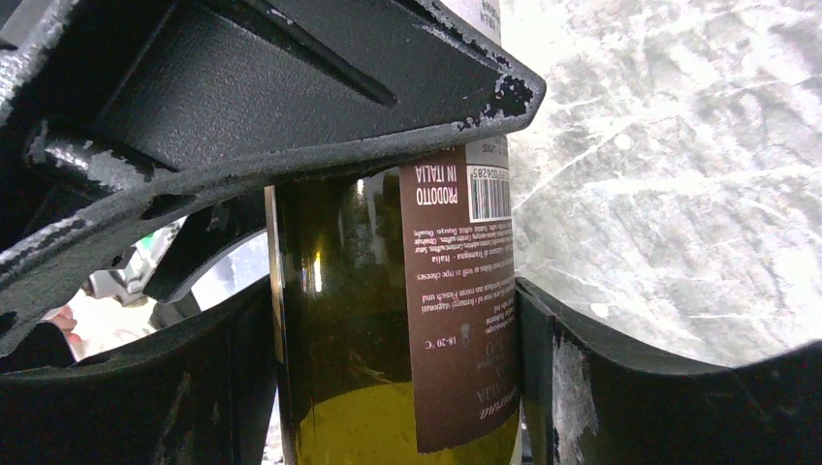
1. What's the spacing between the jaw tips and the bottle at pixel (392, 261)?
~55 millimeters.
